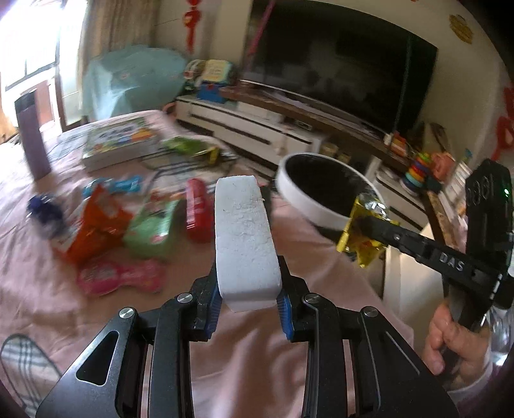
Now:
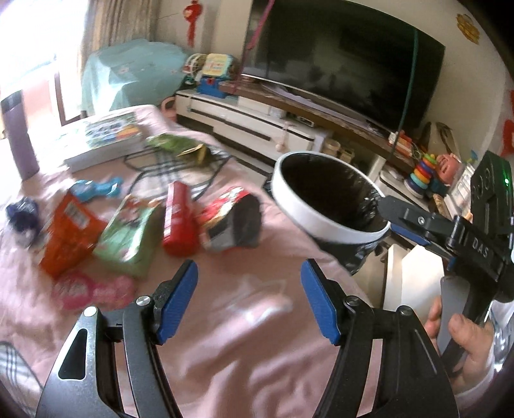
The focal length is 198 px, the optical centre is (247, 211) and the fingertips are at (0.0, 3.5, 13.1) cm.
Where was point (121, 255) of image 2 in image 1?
[151, 240]
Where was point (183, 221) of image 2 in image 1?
[204, 211]
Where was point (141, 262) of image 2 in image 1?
[168, 247]
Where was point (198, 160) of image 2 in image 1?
[209, 160]
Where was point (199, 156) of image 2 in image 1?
[211, 157]
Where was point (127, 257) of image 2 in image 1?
[157, 241]
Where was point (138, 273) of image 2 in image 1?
[166, 256]
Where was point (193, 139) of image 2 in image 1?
[204, 141]
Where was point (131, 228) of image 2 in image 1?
[158, 217]
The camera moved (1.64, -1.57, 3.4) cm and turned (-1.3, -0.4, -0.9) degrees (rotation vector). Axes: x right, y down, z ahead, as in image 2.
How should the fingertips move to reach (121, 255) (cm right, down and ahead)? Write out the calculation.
In image 1: (151, 240)
Lens distortion: too large to triangulate
Depth ≈ 14.2 cm
Right of the camera ≈ -10.8 cm
Down from the camera ≈ 3.8 cm
From the fingertips = (right, down, depth) - fingertips = (-10.8, 3.8, 14.2) - (0.0, 3.5, 13.1) = (-10.8, 0.3, 1.1) cm
Would closing now pinch that exact spot? no
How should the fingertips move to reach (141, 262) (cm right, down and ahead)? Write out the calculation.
In image 1: (168, 247)
Lens distortion: too large to triangulate
Depth ≈ 15.3 cm
Right of the camera ≈ -9.4 cm
Down from the camera ≈ 4.6 cm
From the fingertips = (right, down, depth) - fingertips = (-9.4, 4.6, 15.3) - (0.0, 3.5, 13.1) = (-9.4, 1.1, 2.2) cm
Would closing now pinch that exact spot? no
